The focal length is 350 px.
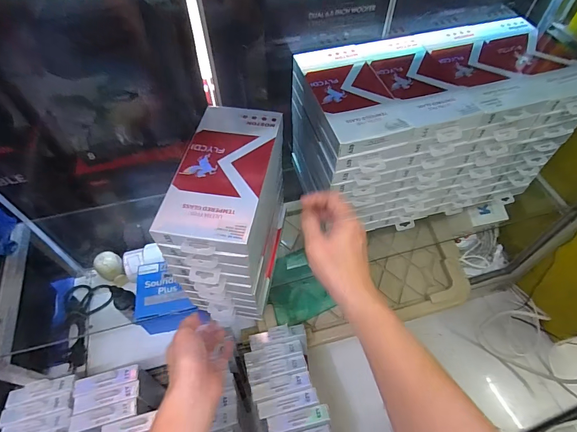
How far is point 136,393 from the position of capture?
583 millimetres

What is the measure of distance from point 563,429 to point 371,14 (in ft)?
2.948

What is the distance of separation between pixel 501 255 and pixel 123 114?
38.66 inches

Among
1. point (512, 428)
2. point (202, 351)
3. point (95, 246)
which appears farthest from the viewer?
point (95, 246)

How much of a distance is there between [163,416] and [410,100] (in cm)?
48.1

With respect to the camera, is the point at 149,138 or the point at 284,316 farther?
the point at 149,138

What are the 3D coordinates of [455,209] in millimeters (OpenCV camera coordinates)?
(316, -12, 653)

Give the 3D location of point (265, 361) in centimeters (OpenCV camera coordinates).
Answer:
(-4.1, 25.5, 61.2)

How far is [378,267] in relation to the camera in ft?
2.554

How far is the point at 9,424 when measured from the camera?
1.841 feet

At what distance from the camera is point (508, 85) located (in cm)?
48.2

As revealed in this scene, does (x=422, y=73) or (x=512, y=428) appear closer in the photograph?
(x=422, y=73)

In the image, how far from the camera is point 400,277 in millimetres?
776

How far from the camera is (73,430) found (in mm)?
551

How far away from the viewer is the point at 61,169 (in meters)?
0.897

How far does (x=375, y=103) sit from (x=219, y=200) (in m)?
0.253

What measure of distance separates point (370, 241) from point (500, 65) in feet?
1.374

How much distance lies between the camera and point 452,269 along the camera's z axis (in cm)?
78.2

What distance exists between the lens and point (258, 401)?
57.8 cm

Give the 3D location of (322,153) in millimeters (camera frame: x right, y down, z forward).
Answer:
(49, -90, 502)

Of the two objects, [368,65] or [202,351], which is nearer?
[202,351]

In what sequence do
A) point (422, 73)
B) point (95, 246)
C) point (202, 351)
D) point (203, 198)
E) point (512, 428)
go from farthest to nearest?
point (95, 246), point (512, 428), point (422, 73), point (202, 351), point (203, 198)

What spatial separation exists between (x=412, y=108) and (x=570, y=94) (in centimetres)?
22.6
